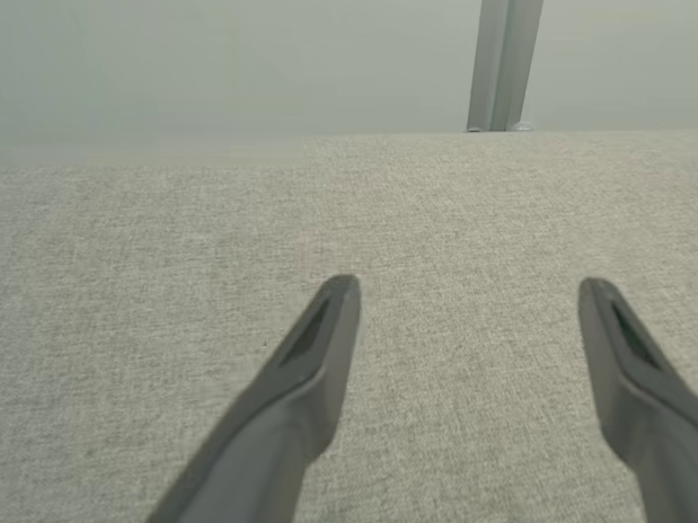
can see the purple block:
No.
point (x=397, y=187) observed depth:
27.6 cm.
measured distance point (x=339, y=2) to point (x=664, y=503):
58.3 cm.
distance from camera to the grey metal post:
58.0 cm.
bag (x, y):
No bag in view.
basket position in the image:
Not in the image.
